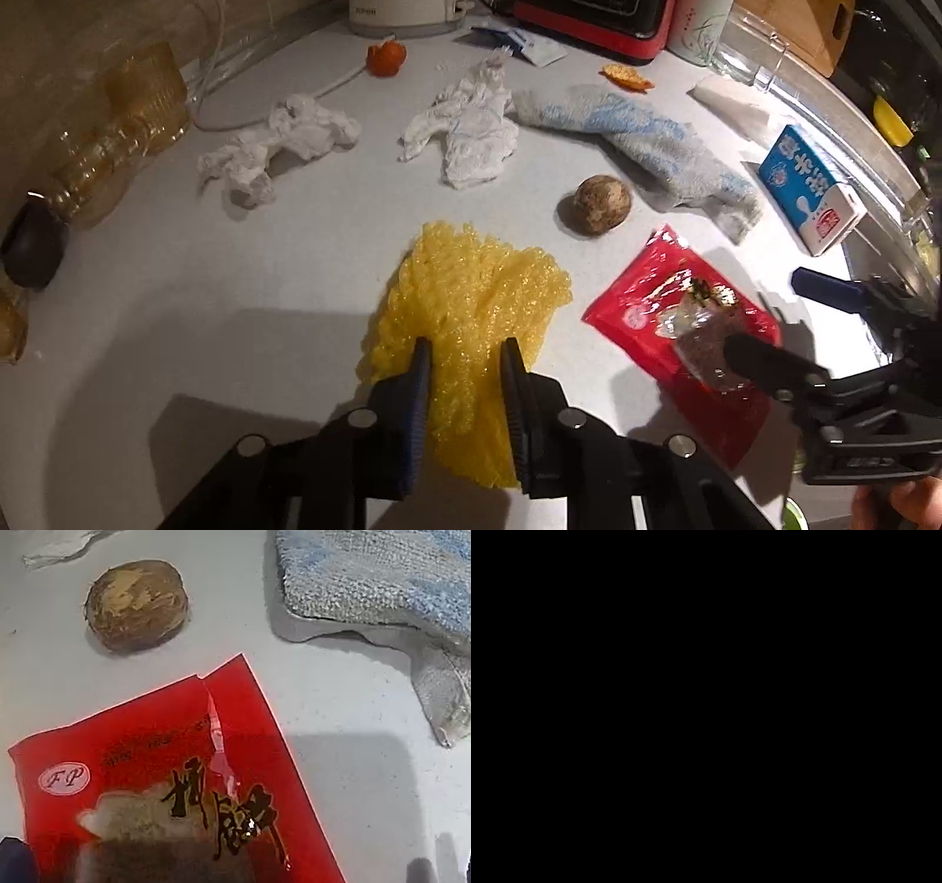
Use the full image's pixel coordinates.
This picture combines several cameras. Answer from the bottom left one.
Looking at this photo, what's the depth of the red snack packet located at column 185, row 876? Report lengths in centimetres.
That's 13.1 centimetres.
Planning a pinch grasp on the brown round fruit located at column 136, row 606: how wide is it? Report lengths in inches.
Maybe 1.4 inches.
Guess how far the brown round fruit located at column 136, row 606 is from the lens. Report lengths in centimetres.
16.8 centimetres or so.
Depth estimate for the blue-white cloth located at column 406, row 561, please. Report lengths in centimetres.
Estimated at 15.8 centimetres.
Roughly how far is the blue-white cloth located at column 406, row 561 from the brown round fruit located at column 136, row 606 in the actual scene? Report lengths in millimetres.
Approximately 88 millimetres.
